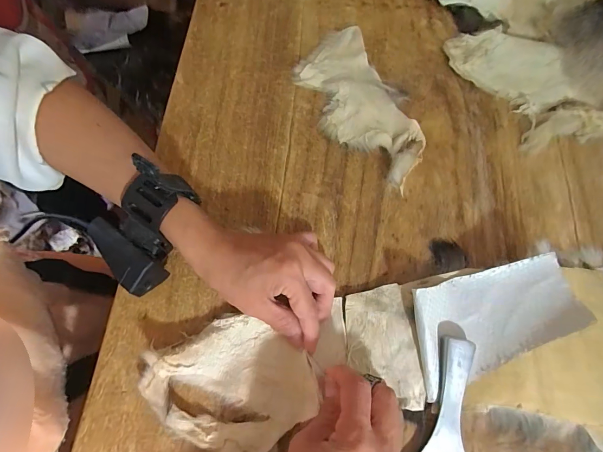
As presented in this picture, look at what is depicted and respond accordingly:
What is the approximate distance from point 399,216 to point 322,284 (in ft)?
0.375

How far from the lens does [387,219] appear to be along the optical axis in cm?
32.1

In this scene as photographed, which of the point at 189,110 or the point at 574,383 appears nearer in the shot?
the point at 574,383

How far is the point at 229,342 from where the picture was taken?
0.265m

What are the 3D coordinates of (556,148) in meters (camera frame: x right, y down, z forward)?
(0.283, -0.086, 0.365)

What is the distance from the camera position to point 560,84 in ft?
1.232

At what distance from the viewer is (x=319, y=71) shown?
36.3 cm

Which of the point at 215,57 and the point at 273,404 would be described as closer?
the point at 273,404

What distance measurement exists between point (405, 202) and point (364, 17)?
0.251 m

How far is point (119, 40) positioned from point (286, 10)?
3.412 ft

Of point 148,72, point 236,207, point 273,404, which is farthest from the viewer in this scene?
point 148,72

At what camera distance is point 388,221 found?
32.0 cm

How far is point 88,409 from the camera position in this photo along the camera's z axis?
0.250 metres

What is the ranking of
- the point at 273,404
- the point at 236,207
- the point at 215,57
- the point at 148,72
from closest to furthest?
the point at 273,404
the point at 236,207
the point at 215,57
the point at 148,72

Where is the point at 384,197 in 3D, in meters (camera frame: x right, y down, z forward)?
(0.082, -0.029, 0.326)

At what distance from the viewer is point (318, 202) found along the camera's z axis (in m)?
0.321

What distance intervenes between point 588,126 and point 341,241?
0.989ft

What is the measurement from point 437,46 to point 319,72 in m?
0.158

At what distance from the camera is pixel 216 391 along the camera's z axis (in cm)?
25.4

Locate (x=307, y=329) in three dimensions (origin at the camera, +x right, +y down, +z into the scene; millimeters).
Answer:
(5, 80, 254)

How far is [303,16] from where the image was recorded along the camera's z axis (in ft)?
1.294

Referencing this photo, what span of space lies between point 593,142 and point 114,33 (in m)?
1.388

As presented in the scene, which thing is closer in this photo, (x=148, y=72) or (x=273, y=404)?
(x=273, y=404)
